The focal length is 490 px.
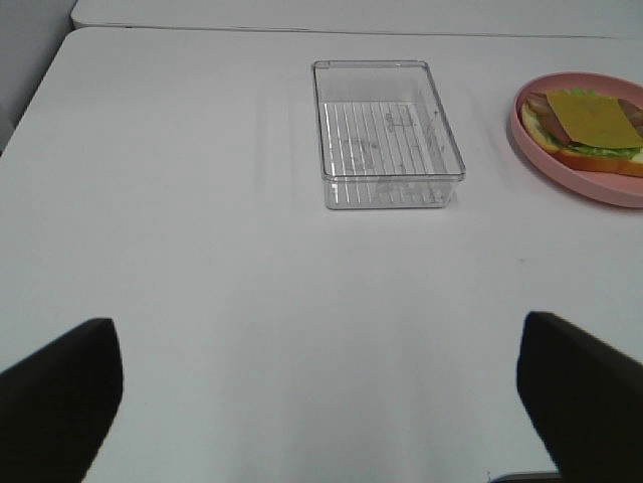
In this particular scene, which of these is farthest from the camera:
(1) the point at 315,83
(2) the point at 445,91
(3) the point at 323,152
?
(2) the point at 445,91

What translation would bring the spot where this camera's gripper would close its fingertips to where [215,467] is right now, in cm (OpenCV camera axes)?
(-6.7, 12.9, 20.3)

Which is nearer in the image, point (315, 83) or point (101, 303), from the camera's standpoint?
point (101, 303)

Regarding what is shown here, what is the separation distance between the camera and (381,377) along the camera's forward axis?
1.212 ft

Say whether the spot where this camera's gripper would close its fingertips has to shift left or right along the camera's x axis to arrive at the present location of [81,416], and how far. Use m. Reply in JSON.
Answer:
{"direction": "left", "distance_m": 0.048}

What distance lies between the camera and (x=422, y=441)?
1.119 feet

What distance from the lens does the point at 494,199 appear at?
50.0cm

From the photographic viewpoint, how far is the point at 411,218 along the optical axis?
47.7cm

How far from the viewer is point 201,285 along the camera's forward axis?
415 millimetres

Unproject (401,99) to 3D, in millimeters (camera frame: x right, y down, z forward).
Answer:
(99, -145, 601)

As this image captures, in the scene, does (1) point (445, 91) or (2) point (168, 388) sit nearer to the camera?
(2) point (168, 388)

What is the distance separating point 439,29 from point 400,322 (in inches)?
19.27

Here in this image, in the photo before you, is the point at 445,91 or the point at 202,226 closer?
the point at 202,226

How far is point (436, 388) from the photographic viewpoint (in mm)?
366

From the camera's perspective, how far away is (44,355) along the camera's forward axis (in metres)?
0.096

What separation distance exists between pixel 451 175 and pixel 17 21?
50.5cm

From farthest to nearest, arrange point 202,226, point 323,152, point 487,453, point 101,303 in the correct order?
point 323,152 > point 202,226 > point 101,303 > point 487,453

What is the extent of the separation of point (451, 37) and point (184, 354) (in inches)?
22.35

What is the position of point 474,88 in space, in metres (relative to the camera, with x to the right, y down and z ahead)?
(0.196, -0.165, 0.628)

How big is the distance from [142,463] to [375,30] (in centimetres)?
60.8

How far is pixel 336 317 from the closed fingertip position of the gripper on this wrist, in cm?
28.6

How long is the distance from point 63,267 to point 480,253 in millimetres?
363

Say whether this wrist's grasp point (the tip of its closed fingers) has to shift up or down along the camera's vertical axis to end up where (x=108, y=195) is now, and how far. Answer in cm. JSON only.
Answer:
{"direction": "up", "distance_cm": 5.4}

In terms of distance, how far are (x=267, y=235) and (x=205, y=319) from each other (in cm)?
9.8

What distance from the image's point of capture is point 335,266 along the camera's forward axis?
43.6 cm

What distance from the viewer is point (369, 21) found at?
72.8 cm

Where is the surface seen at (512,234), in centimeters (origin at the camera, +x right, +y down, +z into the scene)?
(18.2, 1.5, 47.0)
